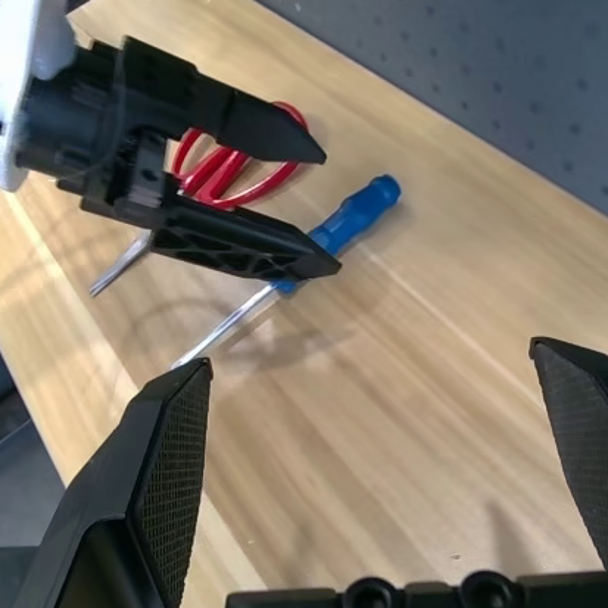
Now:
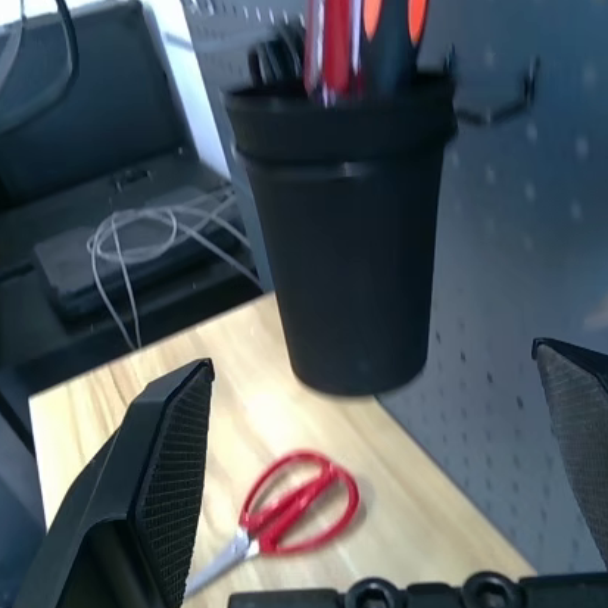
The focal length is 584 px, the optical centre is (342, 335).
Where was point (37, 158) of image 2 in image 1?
out of view
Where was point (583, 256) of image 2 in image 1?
out of view
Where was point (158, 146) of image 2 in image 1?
out of view
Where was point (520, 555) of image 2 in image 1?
[500, 161]
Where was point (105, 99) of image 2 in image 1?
out of view
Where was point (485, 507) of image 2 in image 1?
[456, 116]
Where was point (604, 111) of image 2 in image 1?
out of view
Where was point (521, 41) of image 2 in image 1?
out of view
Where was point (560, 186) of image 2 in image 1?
out of view
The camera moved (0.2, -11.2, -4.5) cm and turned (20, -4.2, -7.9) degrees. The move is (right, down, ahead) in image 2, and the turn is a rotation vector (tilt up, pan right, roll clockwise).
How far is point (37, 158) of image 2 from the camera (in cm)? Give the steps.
In image 1: out of view, so can't triangulate
Depth ≈ 145.1 cm
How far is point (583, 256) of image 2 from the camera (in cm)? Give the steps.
In image 1: out of view, so can't triangulate
Depth ≈ 23.2 cm
